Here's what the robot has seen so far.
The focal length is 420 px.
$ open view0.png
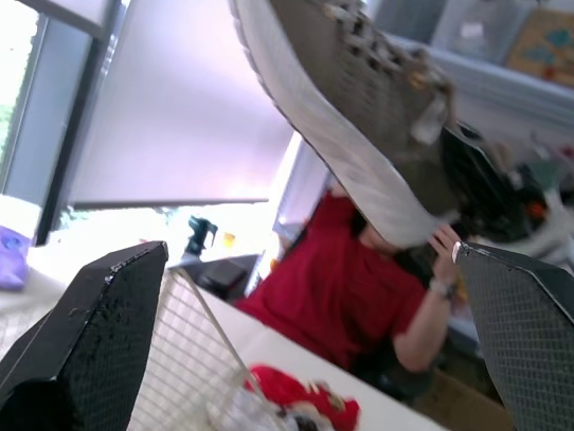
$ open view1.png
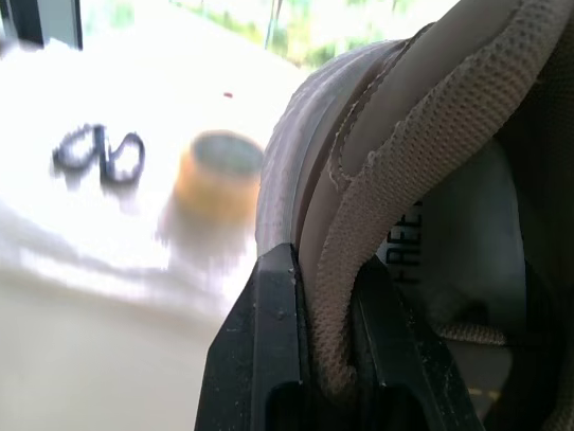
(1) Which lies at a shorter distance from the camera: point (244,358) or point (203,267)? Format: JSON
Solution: {"result": "point (244,358)"}
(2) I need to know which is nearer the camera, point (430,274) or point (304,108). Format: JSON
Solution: {"result": "point (430,274)"}
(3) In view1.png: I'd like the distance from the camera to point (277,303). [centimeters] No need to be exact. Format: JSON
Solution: {"result_cm": 6}
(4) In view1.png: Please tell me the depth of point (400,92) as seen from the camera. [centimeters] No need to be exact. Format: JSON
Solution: {"result_cm": 6}
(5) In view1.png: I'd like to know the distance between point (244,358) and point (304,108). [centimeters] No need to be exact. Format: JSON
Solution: {"result_cm": 8}
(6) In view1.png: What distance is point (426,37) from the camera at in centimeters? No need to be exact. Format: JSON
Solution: {"result_cm": 6}
